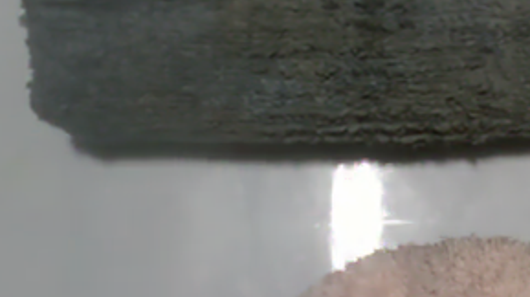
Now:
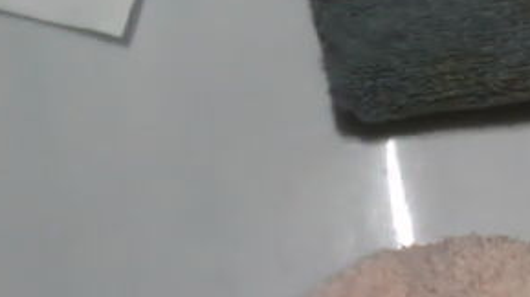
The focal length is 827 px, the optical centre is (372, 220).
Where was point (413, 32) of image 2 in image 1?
[113, 61]
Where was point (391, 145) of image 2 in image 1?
[125, 169]
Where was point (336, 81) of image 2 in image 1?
[34, 100]
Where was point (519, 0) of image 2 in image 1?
[221, 45]
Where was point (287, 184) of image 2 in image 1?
[14, 192]
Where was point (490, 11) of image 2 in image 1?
[191, 52]
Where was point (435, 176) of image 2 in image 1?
[166, 206]
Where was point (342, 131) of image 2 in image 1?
[77, 148]
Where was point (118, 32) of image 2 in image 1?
out of view
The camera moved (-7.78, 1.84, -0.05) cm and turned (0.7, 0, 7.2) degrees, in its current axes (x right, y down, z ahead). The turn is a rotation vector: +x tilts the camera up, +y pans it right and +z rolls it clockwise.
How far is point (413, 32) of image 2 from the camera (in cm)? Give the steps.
Same point in image 1: (113, 61)
Lens distortion: small
Corrected for the turn = (113, 61) rotated by (-0.7, 0, -7.2) degrees = (96, 105)
Disparity in x = 96 − 413 = -317 px
Pixels from centre = 96 − 372 = -276 px
Depth = (focal length × move right − pixels from centre × move ahead) ÷ disparity = (827 × (-7.78) − (-276) × (-0.05)) ÷ (-317) = (-6434.06 − 13.8) ÷ (-317) = -6447.86 ÷ (-317) = 20.3 cm
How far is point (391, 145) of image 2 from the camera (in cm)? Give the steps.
Same point in image 1: (125, 169)
Lens distortion: small
Corrected for the turn = (125, 169) rotated by (-0.7, 0, -7.2) degrees = (121, 210)
Disparity in x = 121 − 391 = -270 px
Pixels from centre = 121 − 372 = -251 px
Depth = (focal length × move right − pixels from centre × move ahead) ÷ disparity = (827 × (-7.78) − (-251) × (-0.05)) ÷ (-270) = (-6434.06 − 12.55) ÷ (-270) = -6446.61 ÷ (-270) = 23.9 cm
